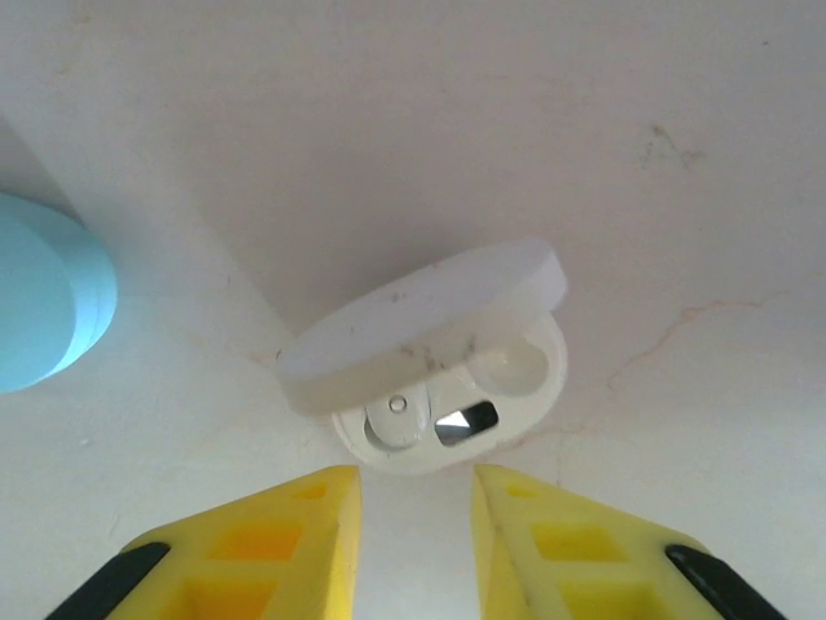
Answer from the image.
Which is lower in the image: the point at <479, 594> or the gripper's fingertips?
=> The point at <479, 594> is lower in the image.
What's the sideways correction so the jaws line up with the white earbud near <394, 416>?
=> Centering the tool tip on the white earbud near <394, 416> calls for a sideways translation of 5 mm to the left.
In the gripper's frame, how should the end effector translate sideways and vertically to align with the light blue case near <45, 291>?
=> To center the light blue case near <45, 291> on the tool axis, the gripper moves 75 mm to the left and 30 mm up.
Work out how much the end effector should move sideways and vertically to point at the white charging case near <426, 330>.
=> Centering the claw on the white charging case near <426, 330> means moving it 1 mm to the right and 33 mm up.
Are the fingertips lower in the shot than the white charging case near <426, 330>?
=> Yes.
